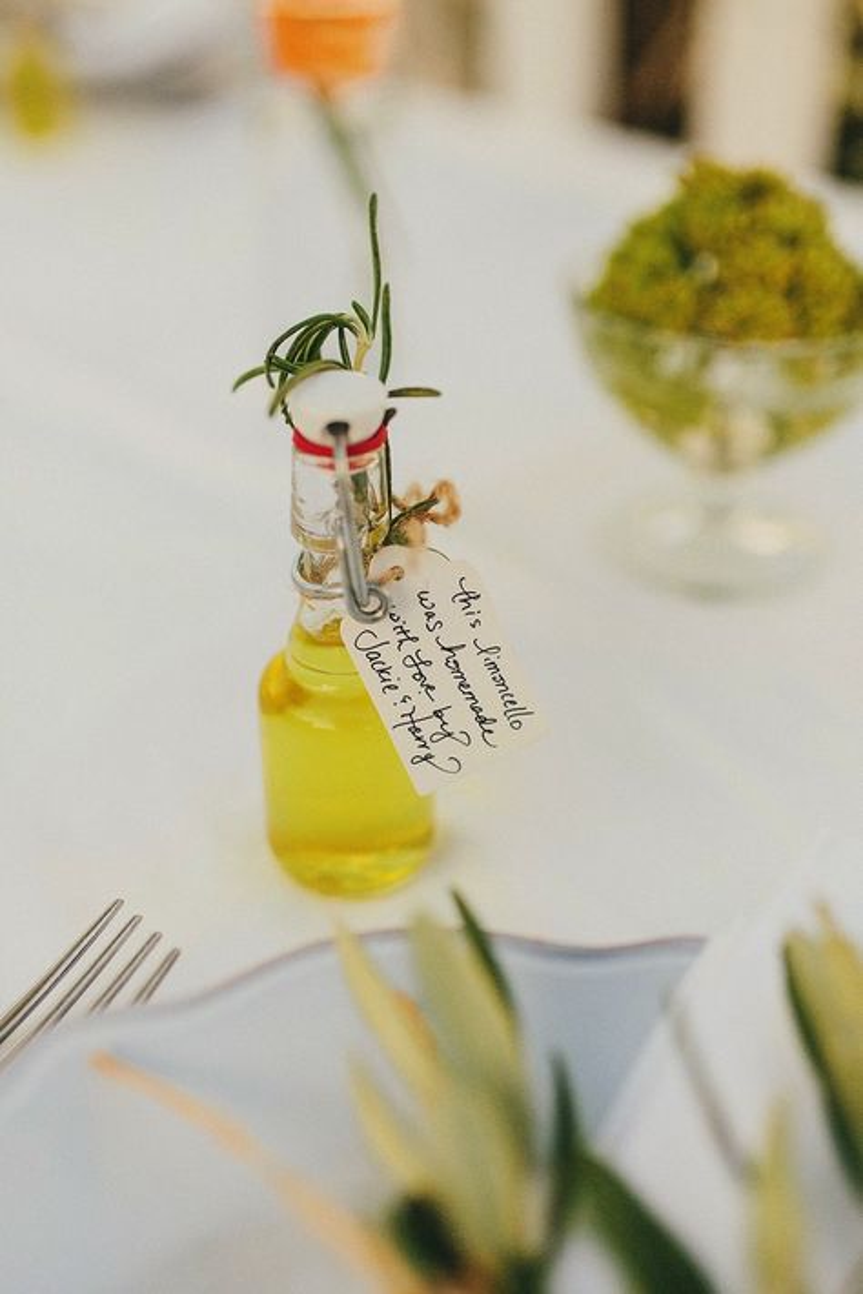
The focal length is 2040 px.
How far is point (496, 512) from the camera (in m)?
0.640
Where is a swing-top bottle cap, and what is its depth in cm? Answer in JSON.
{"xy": [339, 410], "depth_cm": 40.3}
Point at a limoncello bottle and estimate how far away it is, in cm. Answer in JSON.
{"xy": [319, 679], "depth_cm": 45.1}
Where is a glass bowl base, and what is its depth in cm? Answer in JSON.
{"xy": [716, 546], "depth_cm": 62.0}
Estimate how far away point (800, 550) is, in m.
0.616
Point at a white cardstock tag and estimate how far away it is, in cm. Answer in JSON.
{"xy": [441, 670], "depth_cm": 43.2}
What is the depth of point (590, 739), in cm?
52.9
